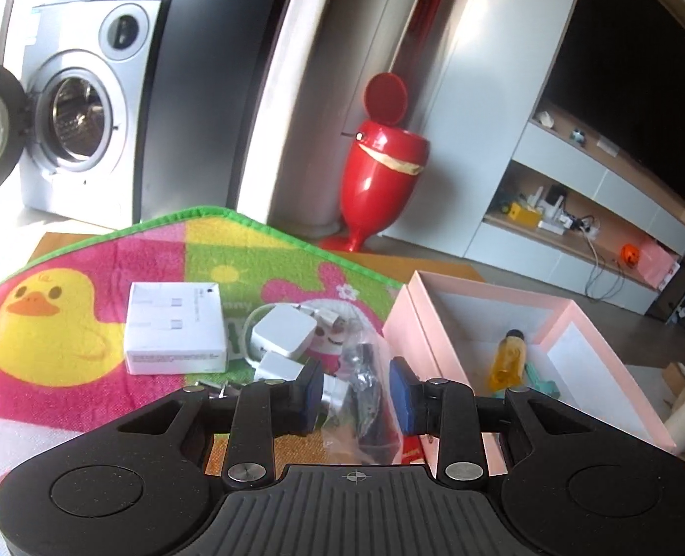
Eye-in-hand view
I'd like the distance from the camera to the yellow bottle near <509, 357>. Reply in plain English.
Roughly 29.3 centimeters from the viewpoint.
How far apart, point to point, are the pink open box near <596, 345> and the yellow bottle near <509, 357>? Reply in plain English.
Approximately 9.9 centimeters.
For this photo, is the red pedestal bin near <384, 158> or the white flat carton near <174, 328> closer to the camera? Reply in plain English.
The closer one is the white flat carton.
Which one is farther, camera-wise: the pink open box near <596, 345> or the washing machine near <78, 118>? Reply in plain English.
The washing machine.
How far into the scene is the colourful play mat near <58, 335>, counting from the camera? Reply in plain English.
Looks like 19.9 centimeters.
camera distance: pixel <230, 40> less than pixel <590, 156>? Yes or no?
Yes
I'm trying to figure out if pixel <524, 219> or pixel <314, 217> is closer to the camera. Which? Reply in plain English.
Pixel <314, 217> is the nearer one.
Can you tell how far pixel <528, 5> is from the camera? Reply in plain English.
Maybe 107.8 centimeters.
